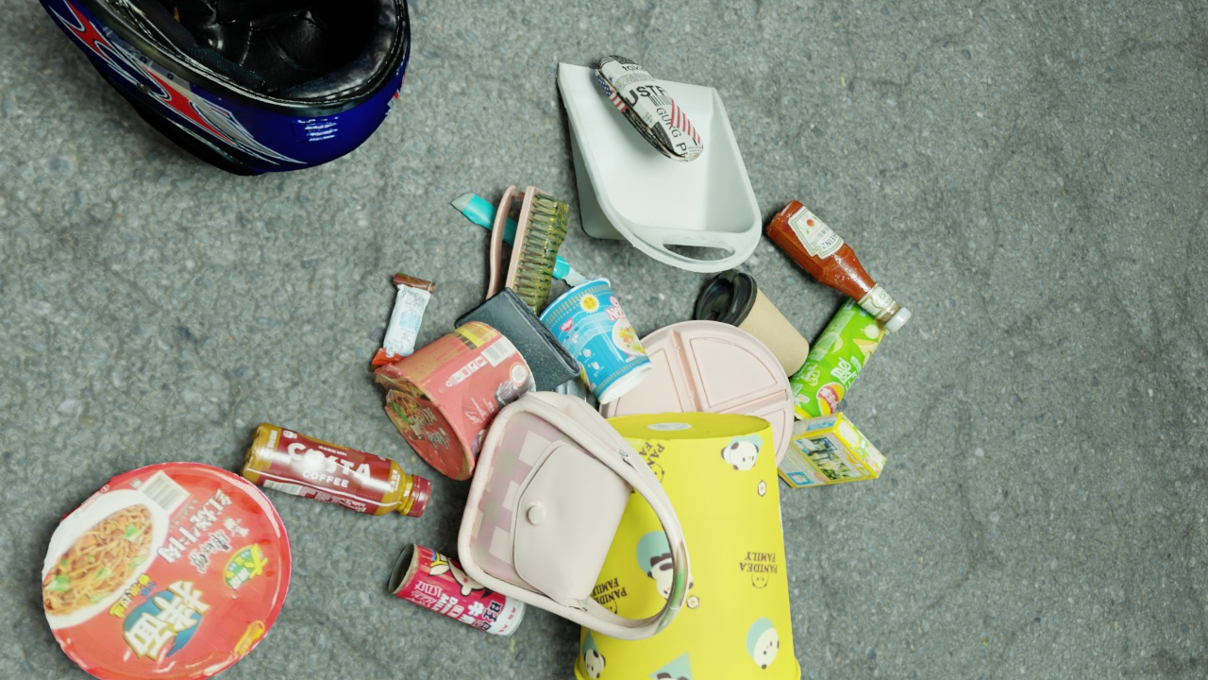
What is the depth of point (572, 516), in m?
0.746
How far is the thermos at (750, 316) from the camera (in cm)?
104.6
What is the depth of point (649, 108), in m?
0.956
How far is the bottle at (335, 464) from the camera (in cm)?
84.0
